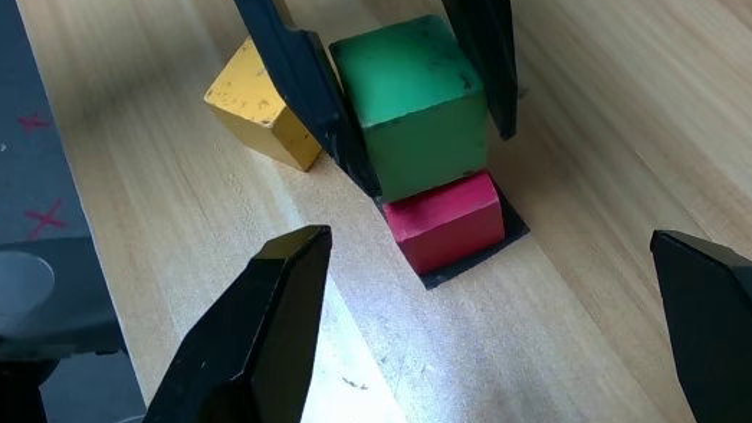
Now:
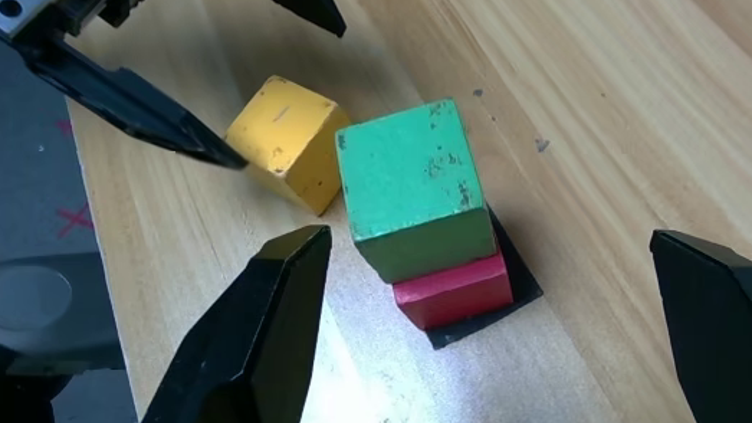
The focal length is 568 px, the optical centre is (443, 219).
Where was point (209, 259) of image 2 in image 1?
[198, 219]
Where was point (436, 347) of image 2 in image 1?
[428, 287]
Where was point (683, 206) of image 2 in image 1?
[660, 141]
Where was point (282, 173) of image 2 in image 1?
[268, 124]
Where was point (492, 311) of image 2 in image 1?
[482, 250]
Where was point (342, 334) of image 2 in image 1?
[336, 282]
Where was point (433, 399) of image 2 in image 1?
[429, 336]
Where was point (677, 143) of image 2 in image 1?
[652, 82]
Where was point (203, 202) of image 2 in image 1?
[188, 164]
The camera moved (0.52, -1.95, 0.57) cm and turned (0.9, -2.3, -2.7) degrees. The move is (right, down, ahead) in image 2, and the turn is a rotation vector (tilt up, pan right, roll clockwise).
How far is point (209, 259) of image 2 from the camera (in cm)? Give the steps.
In image 1: (198, 219)
Lens distortion: small
Without the rotation = (198, 219) rotated by (-0.9, 2.3, 2.7) degrees = (225, 217)
Parallax in y = 217 − 259 = -42 px
Pixels from centre = 217 − 219 = -2 px
Depth = (focal length × move down − pixels from centre × move ahead) / parallax = (568 × (-1.95) − (-2) × 0.57) / (-42) = (-1107.6 − (-1.14)) / (-42) = -1106.46 / (-42) = 26.3 cm
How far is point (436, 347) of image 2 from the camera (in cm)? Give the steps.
In image 1: (428, 287)
Lens distortion: small
Without the rotation = (428, 287) rotated by (-0.9, 2.3, 2.7) degrees = (447, 296)
Parallax in y = 296 − 347 = -51 px
Pixels from centre = 296 − 219 = 77 px
Depth = (focal length × move down − pixels from centre × move ahead) / parallax = (568 × (-1.95) − 77 × 0.57) / (-51) = (-1107.6 − 43.89) / (-51) = -1151.49 / (-51) = 22.6 cm
